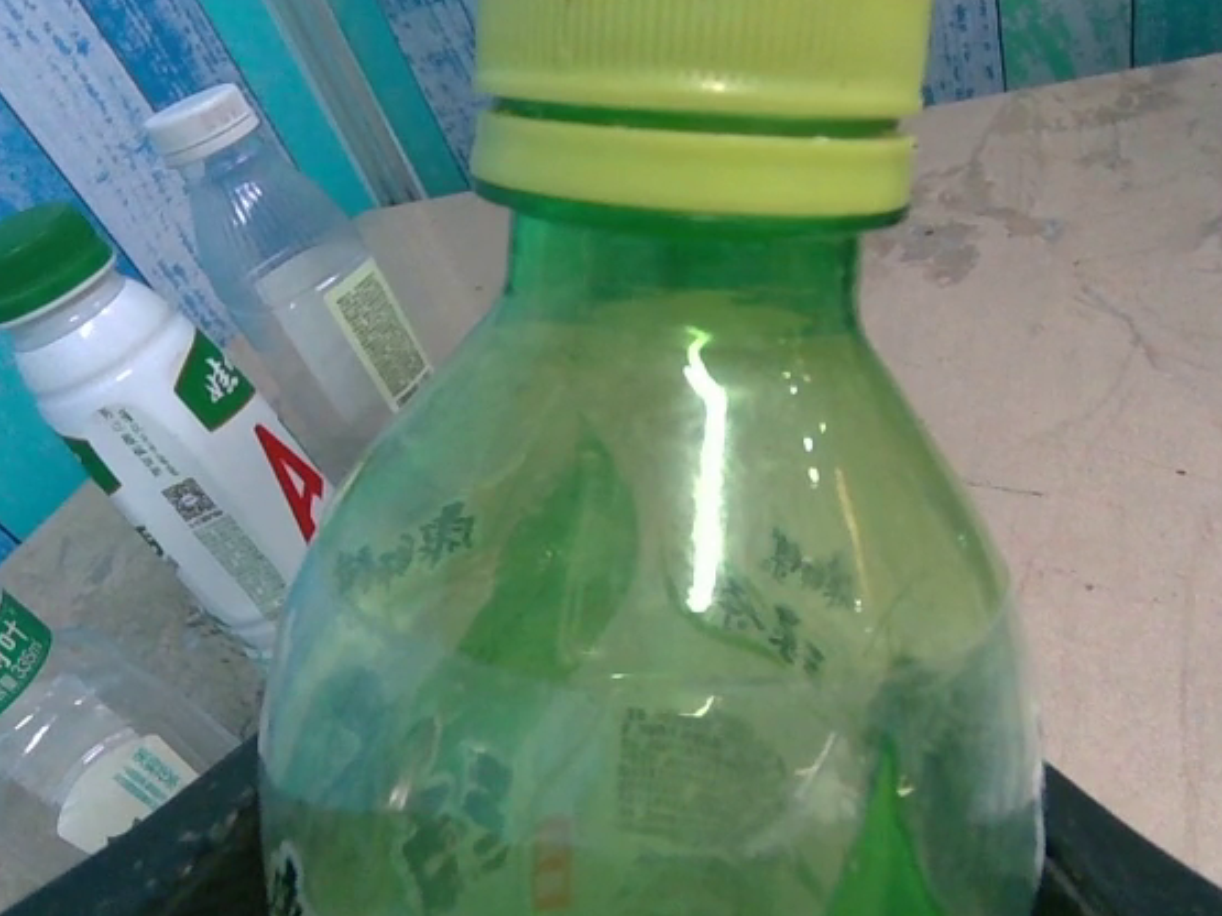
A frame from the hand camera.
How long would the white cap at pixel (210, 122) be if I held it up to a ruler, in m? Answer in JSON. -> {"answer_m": 0.039}
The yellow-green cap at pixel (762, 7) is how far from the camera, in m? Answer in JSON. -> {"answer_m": 0.045}
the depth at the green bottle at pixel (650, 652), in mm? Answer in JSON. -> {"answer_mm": 50}
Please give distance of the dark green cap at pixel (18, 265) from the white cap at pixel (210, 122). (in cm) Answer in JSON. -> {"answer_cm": 11.5}
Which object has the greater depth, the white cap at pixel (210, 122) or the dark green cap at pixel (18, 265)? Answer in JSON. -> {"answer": "white cap"}
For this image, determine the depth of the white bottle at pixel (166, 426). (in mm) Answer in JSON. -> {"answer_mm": 264}
